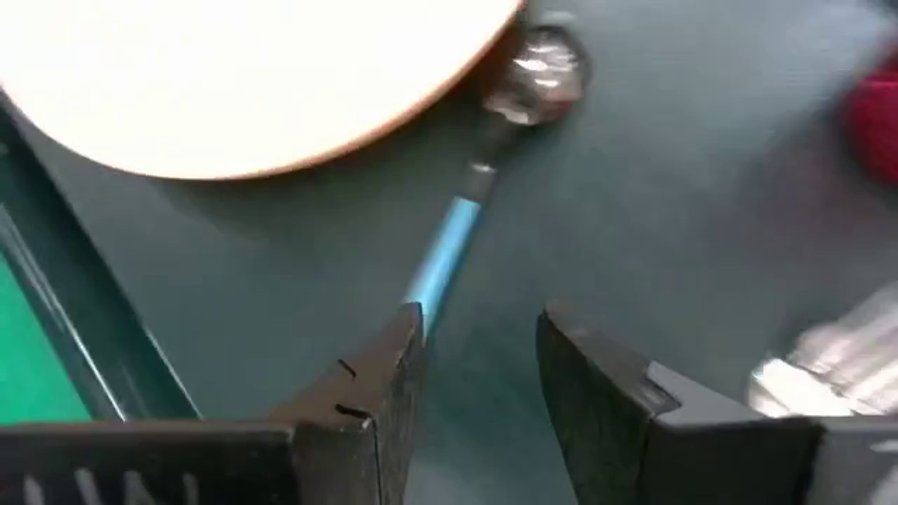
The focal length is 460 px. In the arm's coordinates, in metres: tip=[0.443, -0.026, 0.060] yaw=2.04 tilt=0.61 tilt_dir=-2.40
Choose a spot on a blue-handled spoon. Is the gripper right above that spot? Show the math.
Blue-handled spoon: pixel (448, 267)
Spot straight below the gripper: (504, 335)
Gap right in the image ≈ -0.019 m
Gap up in the image ≈ 0.024 m
Image right, in the arm's axes = (cos(yaw), sin(yaw)) = (cos(2.04), sin(2.04)) = (-0.452, 0.892)
Image up, in the arm's axes = (-sin(yaw), cos(yaw)) = (-0.892, -0.452)
Move = gap right * image right + gap up * image up = -0.019 * (-0.452, 0.892) + 0.024 * (-0.892, -0.452) = (-0.013, -0.028) m
New position = tip + move = (0.443, -0.026) + (-0.013, -0.028) = (0.430, -0.054) m
Distance to move = sqrt((-0.013)^2 + (-0.028)^2) = 0.031 m
Lined up (within 0.02 m)? 0.031 >= 0.02, so no
